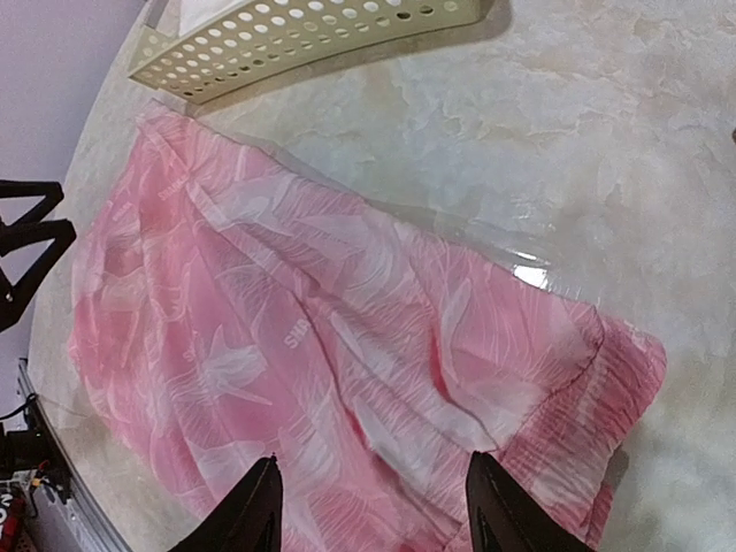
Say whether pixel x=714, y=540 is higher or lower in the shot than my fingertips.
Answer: Lower
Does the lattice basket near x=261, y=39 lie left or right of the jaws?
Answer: Left
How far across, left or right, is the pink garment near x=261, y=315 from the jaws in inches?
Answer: Left: 2.3 in
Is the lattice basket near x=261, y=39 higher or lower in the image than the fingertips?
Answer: Higher
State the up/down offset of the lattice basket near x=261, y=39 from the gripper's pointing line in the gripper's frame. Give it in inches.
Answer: Up: 5.4 in
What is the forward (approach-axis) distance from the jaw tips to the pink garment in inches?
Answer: 4.4 in
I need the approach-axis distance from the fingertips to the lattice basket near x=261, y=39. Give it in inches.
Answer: 8.5 in
